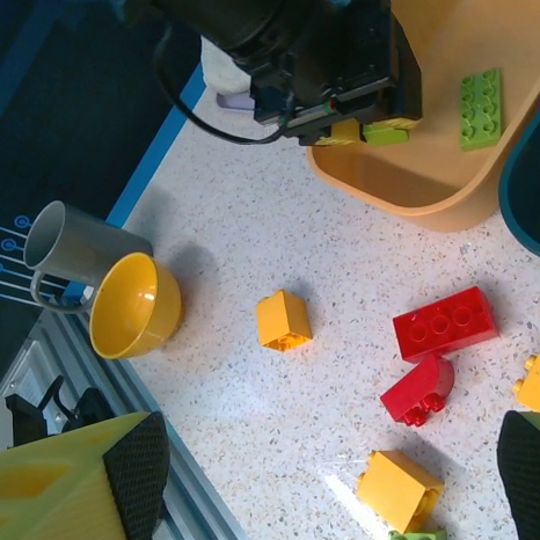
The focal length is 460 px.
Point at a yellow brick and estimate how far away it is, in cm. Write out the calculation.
Position in the image: (400, 490)
Edge pixels: (367, 469), (429, 512)
Apparent size = √((429 - 367)² + (512 - 469)²) = 75 px
Real size ≈ 4.7 cm
Distance = focal length · real size / apparent size = 460 · 4.7 / 75 = 28.8 cm
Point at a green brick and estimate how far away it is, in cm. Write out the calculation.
Position in the image: (480, 104)
Edge pixels: (460, 109), (502, 109)
Apparent size = 502 - 460 = 42 px
Real size ≈ 3.2 cm
Distance = focal length · real size / apparent size = 460 · 3.2 / 42 = 35.0 cm
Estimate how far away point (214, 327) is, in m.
0.457
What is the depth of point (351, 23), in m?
0.254
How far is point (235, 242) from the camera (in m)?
0.482
